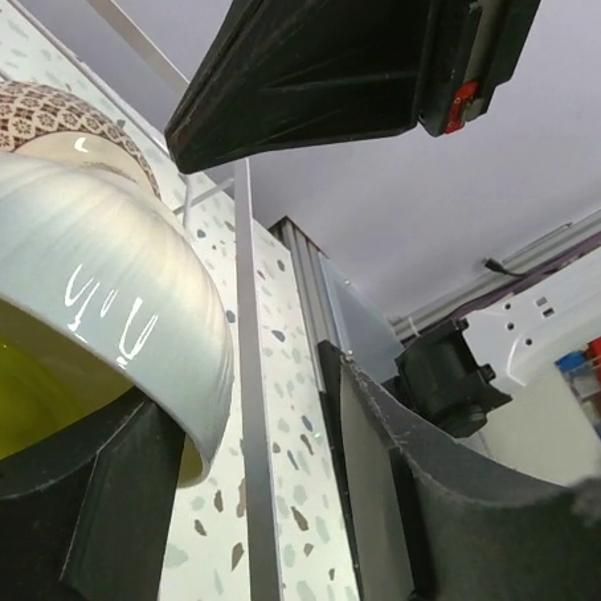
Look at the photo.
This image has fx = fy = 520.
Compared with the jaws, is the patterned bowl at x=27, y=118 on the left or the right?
left
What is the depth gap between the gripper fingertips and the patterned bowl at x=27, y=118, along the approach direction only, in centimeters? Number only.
10
